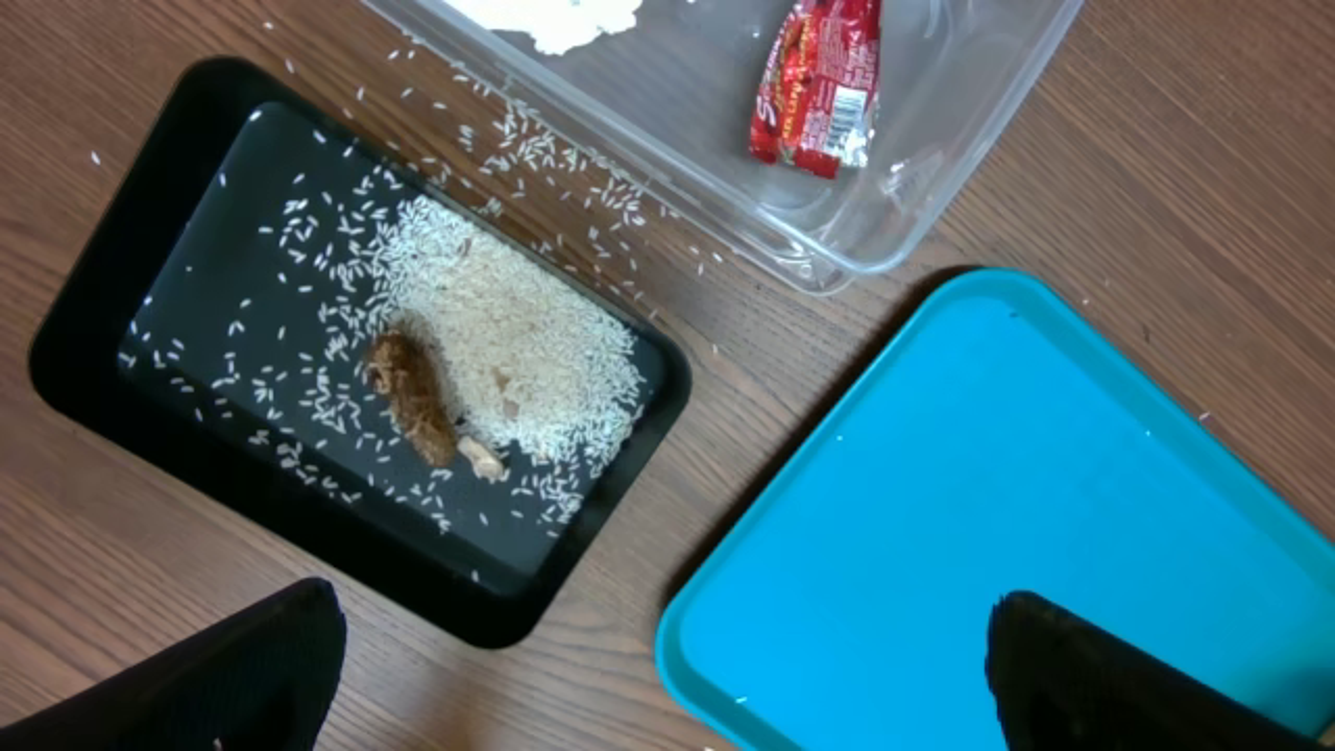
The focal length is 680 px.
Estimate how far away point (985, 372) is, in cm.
37.6
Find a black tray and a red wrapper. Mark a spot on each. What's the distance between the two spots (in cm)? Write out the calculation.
Black tray: pixel (178, 257), depth: about 33.9 cm
Red wrapper: pixel (822, 69), depth: about 31.9 cm
Difference across the image: about 33.2 cm
Depth difference = 33.9 - 31.9 = 2.0 cm
Total distance = sqrt(difference across the image^2 + depth difference^2) = sqrt(33.2^2 + 2.0^2) = 33.3 cm
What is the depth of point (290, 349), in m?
0.349
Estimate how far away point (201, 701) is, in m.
0.067
